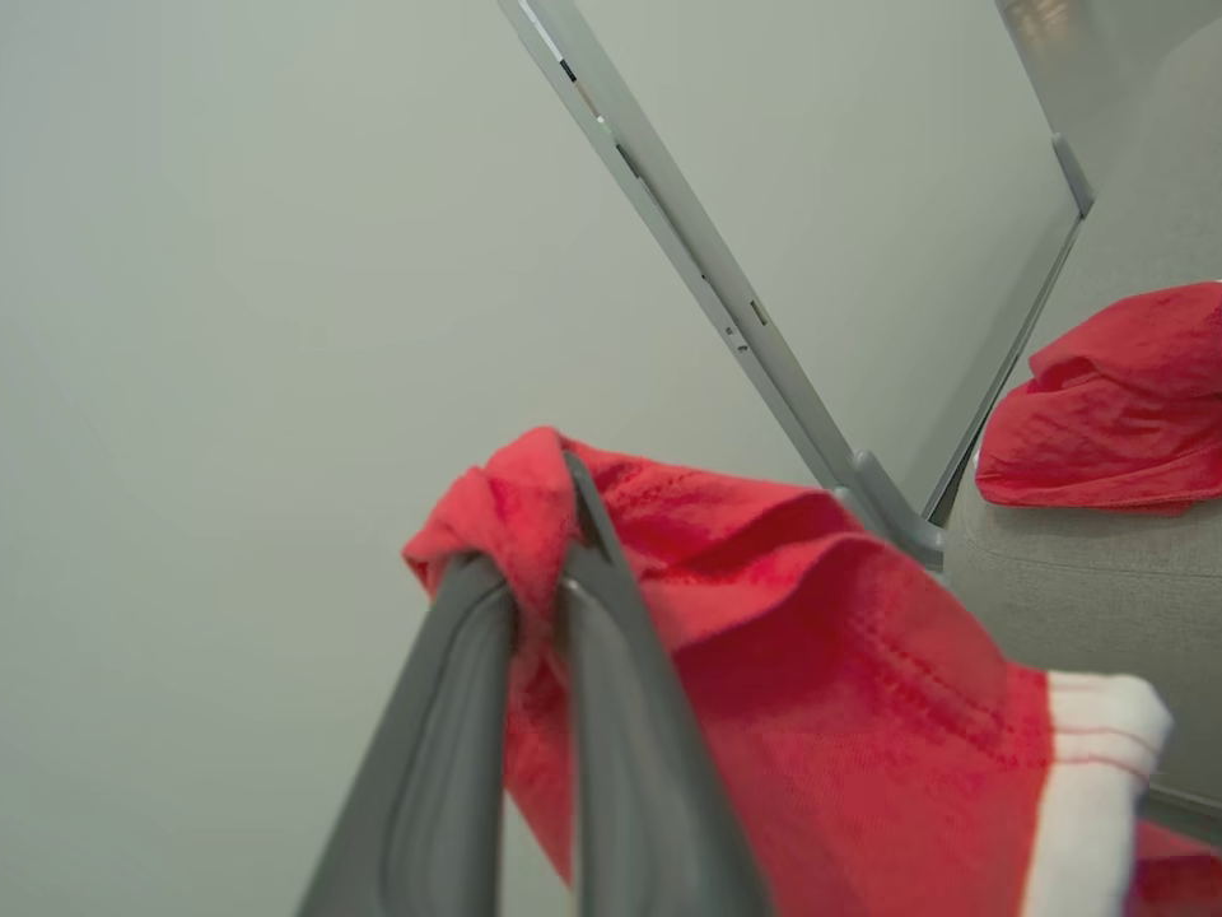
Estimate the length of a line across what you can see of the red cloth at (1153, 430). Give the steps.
Actual span ≈ 13.0 cm
Endpoints: (1083, 323), (1198, 500)
Span in the image = √((1198 - 1083)² + (500 - 323)²) = 211 px
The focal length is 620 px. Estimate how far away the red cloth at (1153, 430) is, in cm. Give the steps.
Distance from the camera = focal length · actual span / span in the image = 620 · 13.0 / 211 = 38.2 cm
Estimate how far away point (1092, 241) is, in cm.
65.9
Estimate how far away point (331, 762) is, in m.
0.488
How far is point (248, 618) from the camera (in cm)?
45.9
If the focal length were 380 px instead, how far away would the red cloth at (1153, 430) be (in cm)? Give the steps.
Distance from the camera = focal length · actual span / span in the image = 380 · 13.0 / 211 = 23.4 cm
